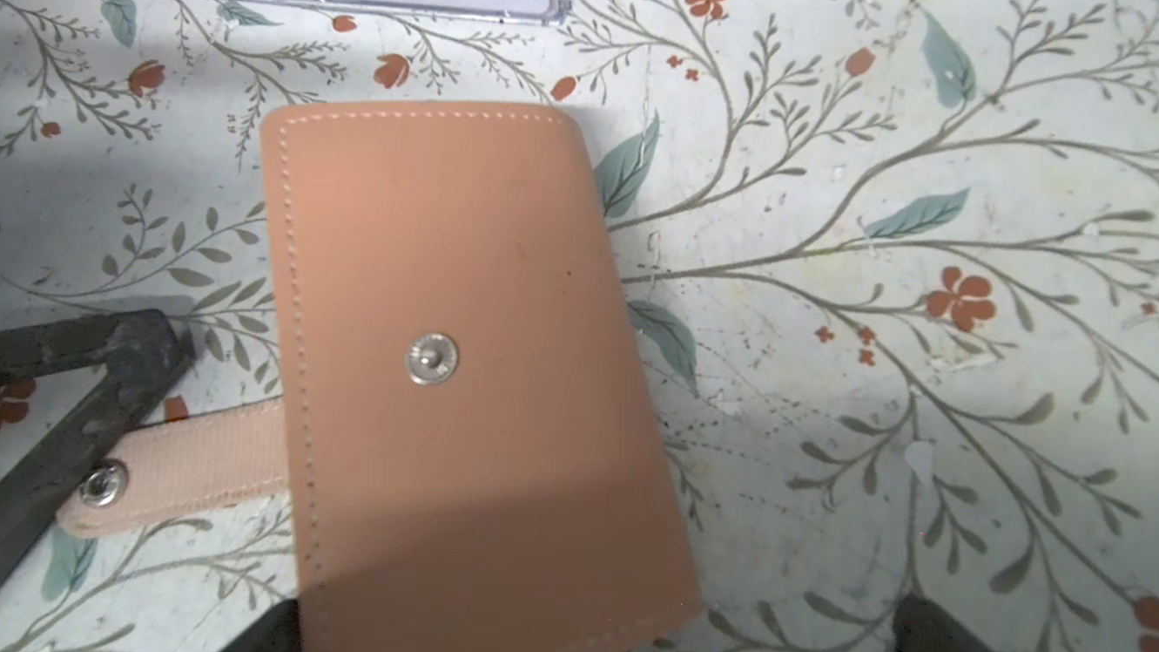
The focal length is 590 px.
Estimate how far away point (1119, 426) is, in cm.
13.3
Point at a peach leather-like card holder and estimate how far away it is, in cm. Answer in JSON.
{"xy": [472, 404], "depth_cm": 10.6}
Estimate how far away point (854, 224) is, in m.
0.15
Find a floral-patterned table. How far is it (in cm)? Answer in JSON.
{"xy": [1026, 440], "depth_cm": 13.4}
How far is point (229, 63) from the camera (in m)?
0.18
